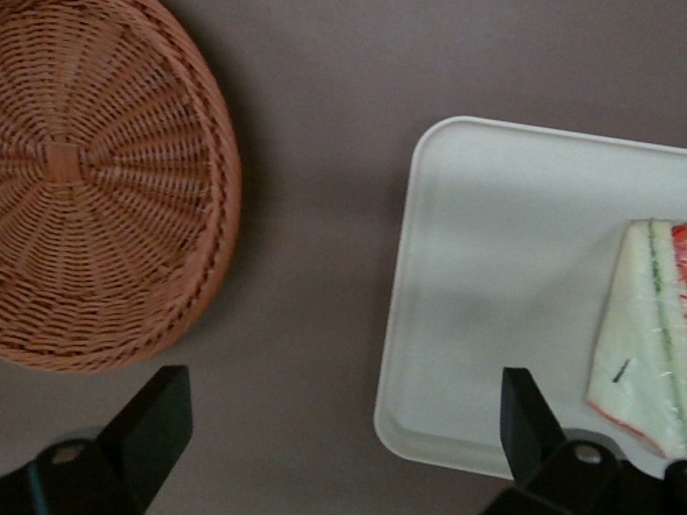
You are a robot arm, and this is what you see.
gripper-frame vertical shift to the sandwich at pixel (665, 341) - 2 inches down
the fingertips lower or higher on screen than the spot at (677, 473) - higher
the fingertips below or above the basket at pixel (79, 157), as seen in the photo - below
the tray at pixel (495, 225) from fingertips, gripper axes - 3 inches to the right, 0 inches up, 8 inches forward
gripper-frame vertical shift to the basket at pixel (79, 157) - 2 inches up
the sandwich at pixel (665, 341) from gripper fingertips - 9 inches
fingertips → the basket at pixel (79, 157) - 12 inches
